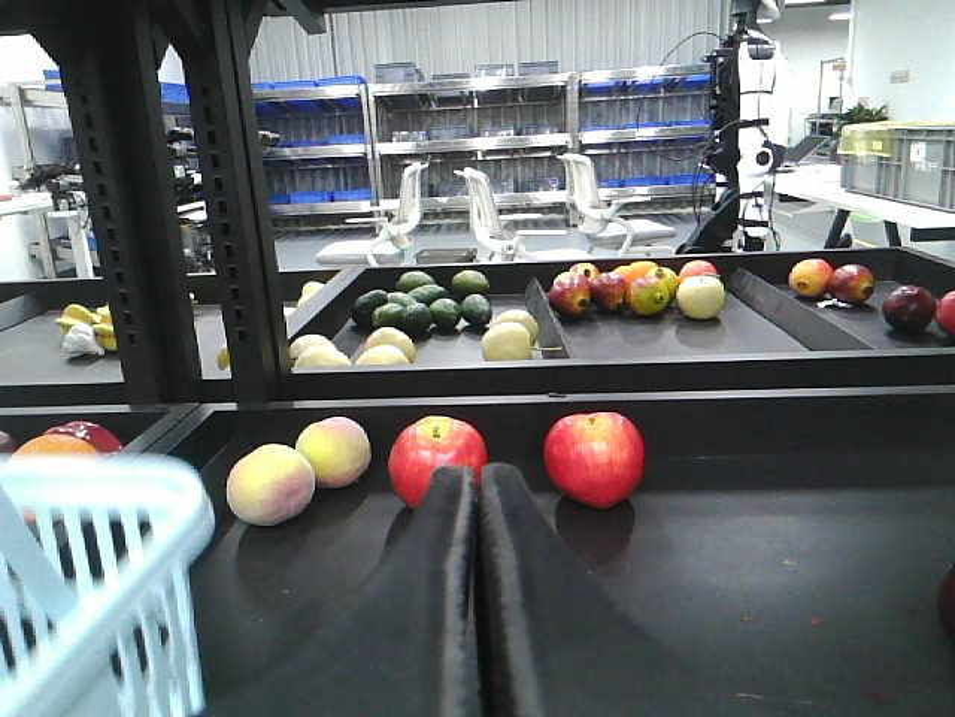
left/right distance from the fingertips to the basket at pixel <97, 634>
[meters]
0.141 to the left
How far does the hand have to reach forward to get level with the basket at pixel <97, 634> (meters)? Digits only.
0.124
Before grasping, in my camera's picture, do I need to go up or down to point straight at the basket at pixel <97, 634>?
down
